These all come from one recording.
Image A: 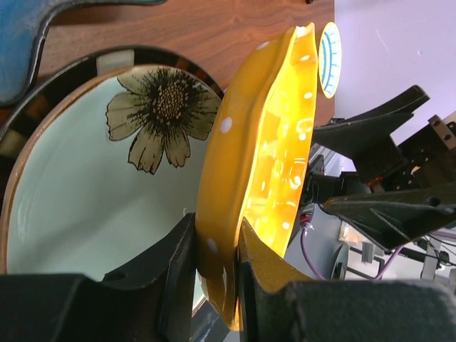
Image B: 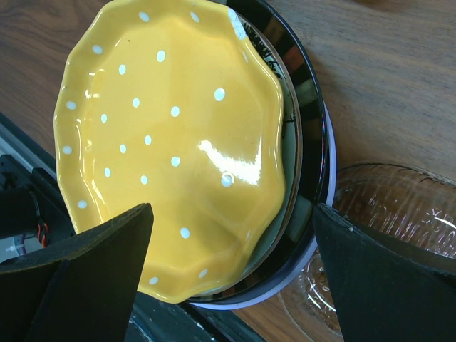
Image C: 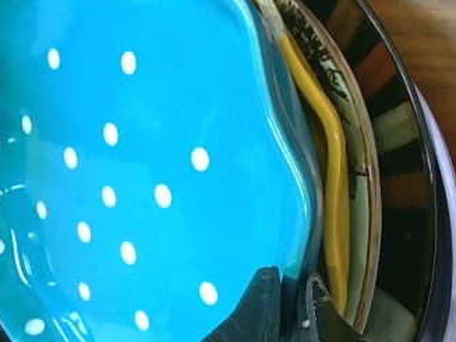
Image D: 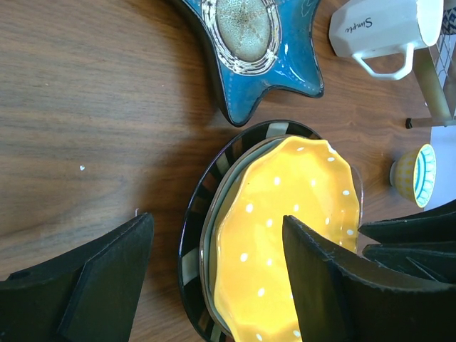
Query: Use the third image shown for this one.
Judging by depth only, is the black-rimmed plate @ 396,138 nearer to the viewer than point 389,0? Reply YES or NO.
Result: YES
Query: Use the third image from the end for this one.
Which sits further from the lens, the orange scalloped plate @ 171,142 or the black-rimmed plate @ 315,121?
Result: the orange scalloped plate
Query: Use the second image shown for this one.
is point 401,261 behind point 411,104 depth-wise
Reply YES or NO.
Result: NO
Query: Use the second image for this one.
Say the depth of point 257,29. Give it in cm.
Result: approximately 14.4 cm
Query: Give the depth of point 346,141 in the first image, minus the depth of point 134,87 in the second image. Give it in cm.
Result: 11.1 cm
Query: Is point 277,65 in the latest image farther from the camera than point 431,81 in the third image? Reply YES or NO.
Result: YES
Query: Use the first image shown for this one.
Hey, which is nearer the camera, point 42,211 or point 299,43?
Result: point 42,211
